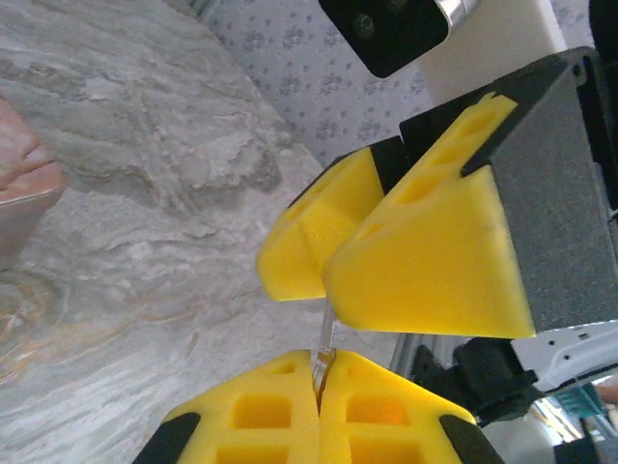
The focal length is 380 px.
<question>Depth of the key at pixel (326, 346) from the viewer? I need it in centimetres. Leave out the unit.</question>
<answer>8.6</answer>
<question>How far does the camera sit from the spot at (352, 217)? I need it in centimetres. Leave out the unit.</question>
<answer>13.6</answer>
<question>How far from the camera would you say the spot at (99, 242) is? I need it in centimetres. Leave out the unit.</question>
<answer>30.4</answer>
<question>Find the depth of the spot at (227, 28). I need it in centimetres. Leave out the unit.</question>
<answer>76.5</answer>
<question>So how far is the spot at (352, 217) from the key at pixel (326, 346)? I need it in centimetres. Leave out the unit.</question>
<answer>5.9</answer>
